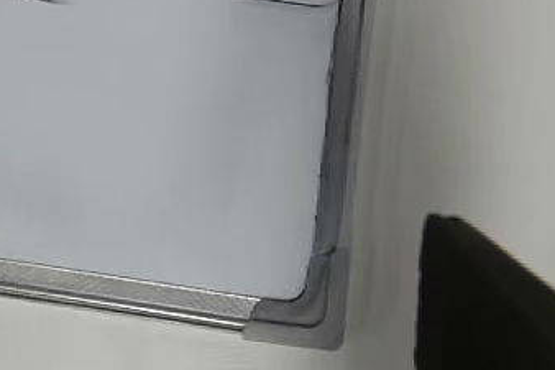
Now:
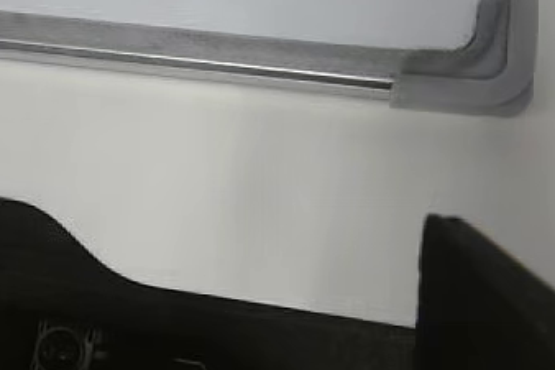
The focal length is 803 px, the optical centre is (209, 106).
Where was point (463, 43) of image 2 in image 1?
[296, 294]
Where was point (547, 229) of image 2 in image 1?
out of view
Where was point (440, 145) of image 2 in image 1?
[278, 368]
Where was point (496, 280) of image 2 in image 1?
on the gripper
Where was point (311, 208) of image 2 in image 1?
out of view
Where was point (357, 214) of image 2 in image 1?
out of view
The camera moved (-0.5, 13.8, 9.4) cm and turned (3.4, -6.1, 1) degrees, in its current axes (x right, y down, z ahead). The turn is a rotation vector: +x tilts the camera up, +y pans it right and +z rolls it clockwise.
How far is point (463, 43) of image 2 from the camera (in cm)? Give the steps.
Same point in image 1: (296, 294)
Lens distortion: small
With the camera's turn undone = (296, 294) rotated by (-3.4, 6.1, -1) degrees = (390, 347)
Parallax in y = 347 - 43 = 304 px
Pixels from centre = 347 - 106 = 241 px
Depth = (focal length * move down - pixels from centre * move ahead) / parallax = (803 * 13.8 - 241 * 9.4) / 304 = (11081.4 - 2265.4) / 304 = 8816 / 304 = 29.0 cm
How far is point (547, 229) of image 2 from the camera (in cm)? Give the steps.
Same point in image 1: out of view, so can't triangulate
Estimated depth ≈ 28.1 cm
